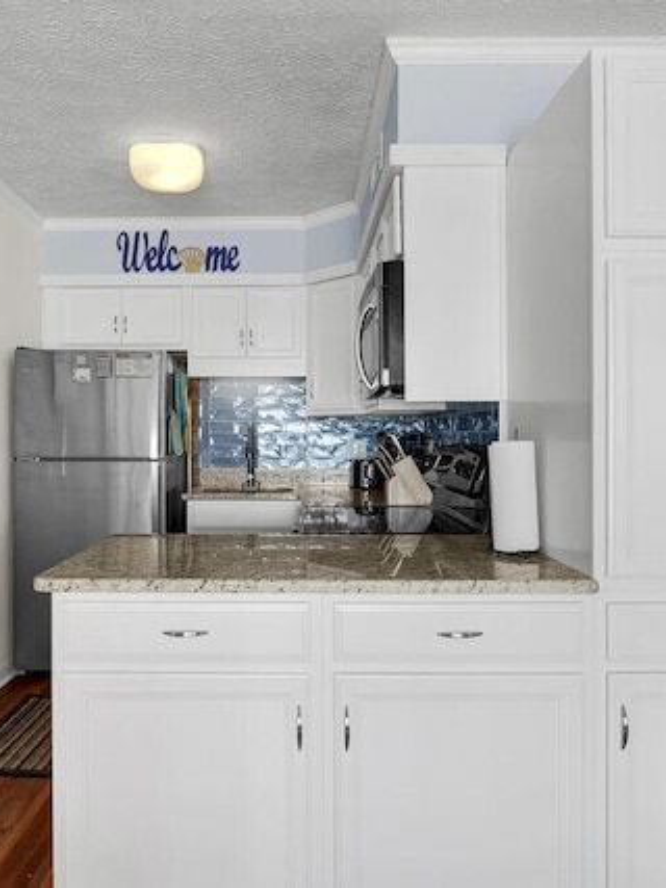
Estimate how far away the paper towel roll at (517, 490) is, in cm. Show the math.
Opposite edges: (510, 440), (516, 554)
Real size ≈ 30.0 cm
Size in pixels = √((516 − 510)² + (554 − 440)²) = 114 px
Focal length ≈ 720 px
Depth = focal length × real size ÷ size in pixels = 720 × 30.0 ÷ 114 = 189.5 cm
